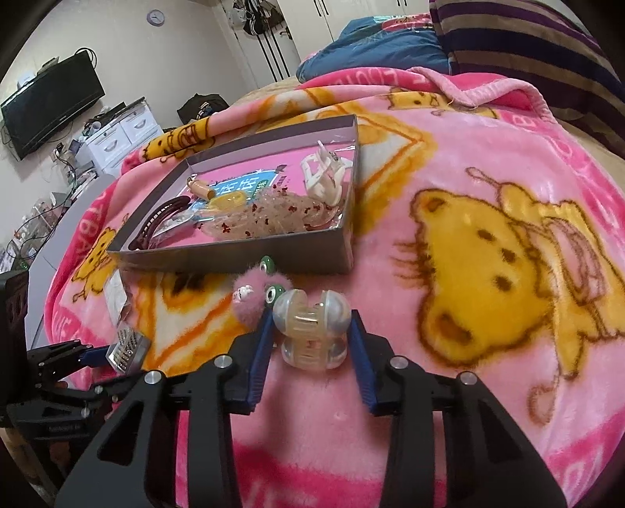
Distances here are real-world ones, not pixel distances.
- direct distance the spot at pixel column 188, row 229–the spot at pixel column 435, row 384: 27.7 centimetres
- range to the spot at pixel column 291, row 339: 11.4 centimetres
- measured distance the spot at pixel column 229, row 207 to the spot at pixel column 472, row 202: 20.8 centimetres
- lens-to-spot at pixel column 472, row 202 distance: 16.7 centimetres
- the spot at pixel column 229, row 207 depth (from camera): 19.0 centimetres
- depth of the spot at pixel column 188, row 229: 25.5 centimetres
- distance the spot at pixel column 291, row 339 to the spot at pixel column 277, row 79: 350.0 centimetres
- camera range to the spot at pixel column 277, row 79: 257.1 centimetres
